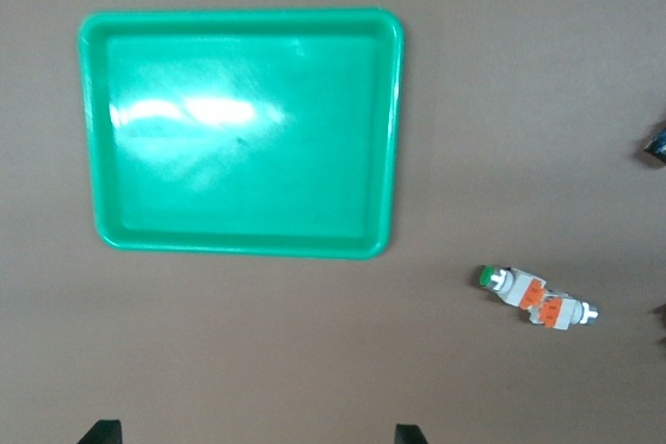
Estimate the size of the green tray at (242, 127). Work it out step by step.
Actual size ~ 33.5 cm
Opposite edges: (87, 133), (395, 133)
Size in the image = 395 - 87 = 308 px
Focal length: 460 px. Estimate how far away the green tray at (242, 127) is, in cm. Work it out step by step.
Depth = focal length * actual size / size in the image = 460 * 33.5 / 308 = 50.0 cm
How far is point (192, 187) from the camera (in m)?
0.540
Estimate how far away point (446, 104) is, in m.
0.488
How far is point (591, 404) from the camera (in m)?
0.568
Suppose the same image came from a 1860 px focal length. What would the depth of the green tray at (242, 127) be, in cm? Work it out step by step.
Depth = focal length * actual size / size in the image = 1860 * 33.5 / 308 = 202.3 cm
